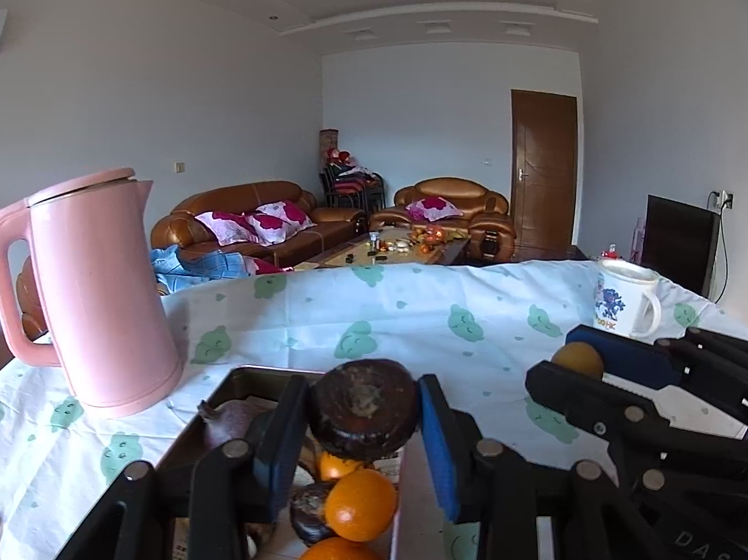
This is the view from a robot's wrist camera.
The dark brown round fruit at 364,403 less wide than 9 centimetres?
Yes.
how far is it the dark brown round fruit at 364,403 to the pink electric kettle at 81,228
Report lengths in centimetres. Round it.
The distance separating the dark brown round fruit at 364,403 and the pink electric kettle at 81,228 is roughly 28 centimetres.
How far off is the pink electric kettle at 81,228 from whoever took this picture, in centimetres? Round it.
Seen from the camera, the pink electric kettle at 81,228 lies at a depth of 21 centimetres.
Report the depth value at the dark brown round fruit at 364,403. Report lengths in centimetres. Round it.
The distance from the camera to the dark brown round fruit at 364,403 is 10 centimetres.
